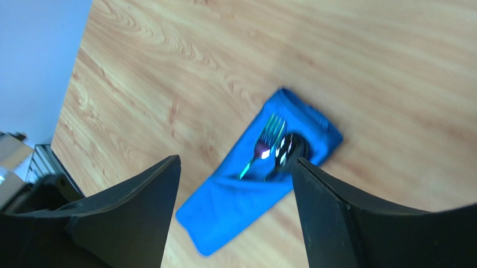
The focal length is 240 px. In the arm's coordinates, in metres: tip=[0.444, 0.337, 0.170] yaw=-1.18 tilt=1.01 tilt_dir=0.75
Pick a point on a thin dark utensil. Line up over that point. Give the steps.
Thin dark utensil: at (274, 129)
Going straight down, the gripper lands at: (299, 151)
Gap right in the picture ≈ -0.020 m
Gap up in the picture ≈ 0.025 m
Picture right, in the arm's axes = (cos(yaw), sin(yaw)) = (cos(-1.18), sin(-1.18)) = (0.381, -0.925)
Picture up, in the arm's axes = (-sin(yaw), cos(yaw)) = (0.925, 0.381)
Move = gap right × picture right + gap up × picture up = -0.020 × (0.381, -0.925) + 0.025 × (0.925, 0.381) = (0.016, 0.028) m
Goal = tip + move = (0.444, 0.337) + (0.016, 0.028) = (0.460, 0.365) m
Distance to move = √(0.016² + 0.028²) = 0.032 m
Lined up to begin with (within 0.02 m)? 0.032 ≥ 0.02, so no
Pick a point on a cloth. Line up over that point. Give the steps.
Cloth: at (229, 201)
Going straight down, the gripper lands at: (299, 151)
Gap right in the picture ≈ -0.085 m
Gap up in the picture ≈ -0.064 m
Picture right, in the arm's axes = (cos(yaw), sin(yaw)) = (cos(-1.18), sin(-1.18)) = (0.381, -0.925)
Picture up, in the arm's axes = (-sin(yaw), cos(yaw)) = (0.925, 0.381)
Move = gap right × picture right + gap up × picture up = -0.085 × (0.381, -0.925) + (-0.064) × (0.925, 0.381) = (-0.092, 0.054) m
Goal = tip + move = (0.444, 0.337) + (-0.092, 0.054) = (0.352, 0.391) m
Distance to move = √((-0.092)² + 0.054²) = 0.107 m
Lined up to begin with (within 0.02 m)? 0.107 ≥ 0.02, so no
